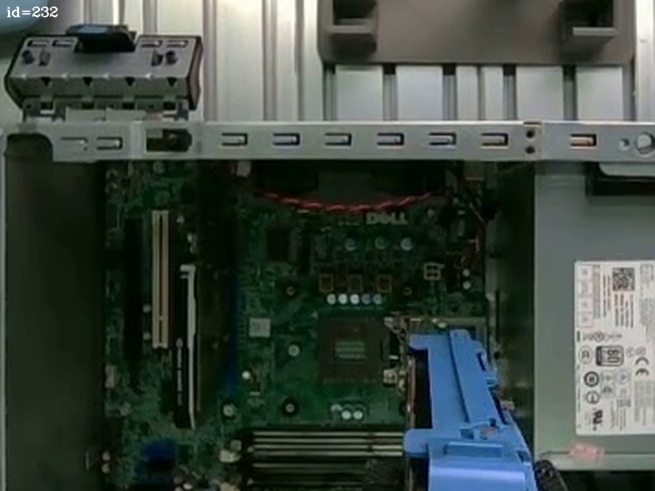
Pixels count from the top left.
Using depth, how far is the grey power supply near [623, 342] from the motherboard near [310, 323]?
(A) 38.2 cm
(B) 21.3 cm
B
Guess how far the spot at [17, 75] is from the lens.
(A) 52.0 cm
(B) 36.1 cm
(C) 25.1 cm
B
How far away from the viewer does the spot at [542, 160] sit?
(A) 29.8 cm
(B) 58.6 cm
A
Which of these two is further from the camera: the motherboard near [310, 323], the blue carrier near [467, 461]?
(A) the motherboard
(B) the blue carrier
A
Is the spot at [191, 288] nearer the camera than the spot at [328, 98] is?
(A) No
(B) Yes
B
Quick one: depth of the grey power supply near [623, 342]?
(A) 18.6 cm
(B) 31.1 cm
B
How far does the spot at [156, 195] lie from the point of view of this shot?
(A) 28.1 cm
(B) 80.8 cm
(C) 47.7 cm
C
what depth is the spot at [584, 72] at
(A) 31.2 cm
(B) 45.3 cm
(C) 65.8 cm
B
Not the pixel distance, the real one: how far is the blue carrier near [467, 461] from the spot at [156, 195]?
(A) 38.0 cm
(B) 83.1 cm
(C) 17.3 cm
A
